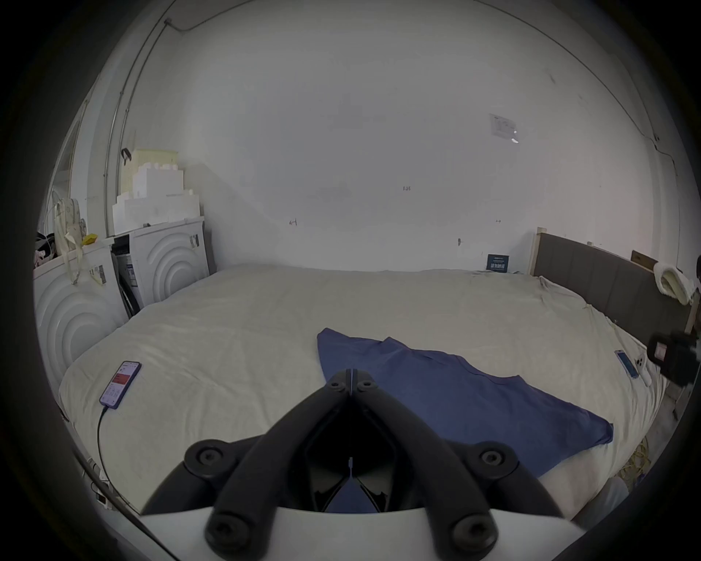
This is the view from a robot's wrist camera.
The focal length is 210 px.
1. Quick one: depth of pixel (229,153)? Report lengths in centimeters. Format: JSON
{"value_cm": 101.9}
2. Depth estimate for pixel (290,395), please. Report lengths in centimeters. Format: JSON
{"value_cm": 34.6}
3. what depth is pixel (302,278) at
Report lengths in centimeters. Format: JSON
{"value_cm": 97.3}
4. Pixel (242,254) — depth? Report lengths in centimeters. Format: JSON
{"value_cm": 124.1}
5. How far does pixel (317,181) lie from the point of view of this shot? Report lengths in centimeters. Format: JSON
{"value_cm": 106.5}
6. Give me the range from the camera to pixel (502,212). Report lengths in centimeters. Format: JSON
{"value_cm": 101.9}
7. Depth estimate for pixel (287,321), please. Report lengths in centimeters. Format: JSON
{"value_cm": 59.6}
